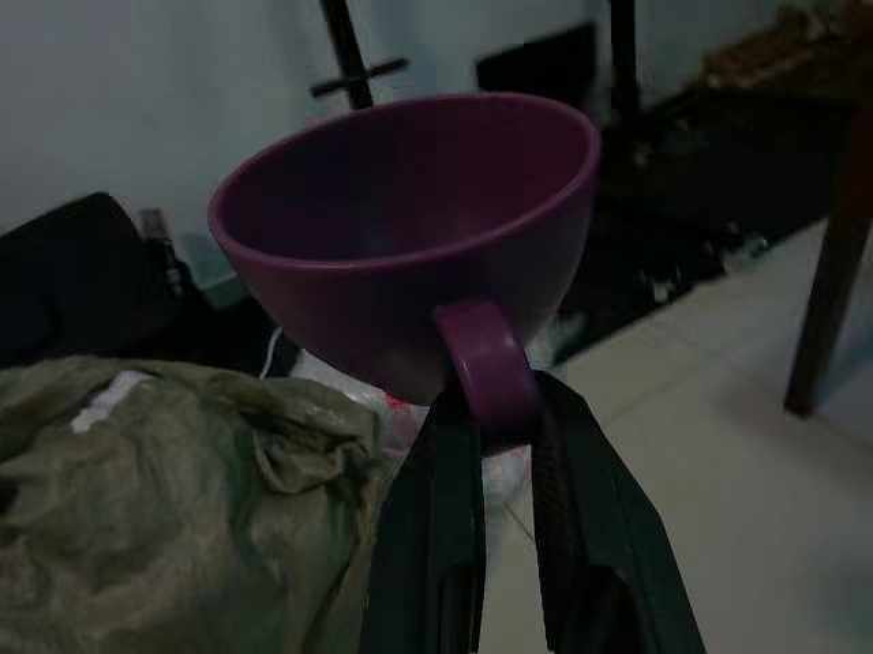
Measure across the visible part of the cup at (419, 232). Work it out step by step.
Real size ≈ 8.1 cm
Edges: (275, 320), (593, 126)
Apparent size = √((593 − 275)² + (320 − 126)²) = 373 px
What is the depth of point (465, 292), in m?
0.10
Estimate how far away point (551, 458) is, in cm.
8.3
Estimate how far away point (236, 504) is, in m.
0.66
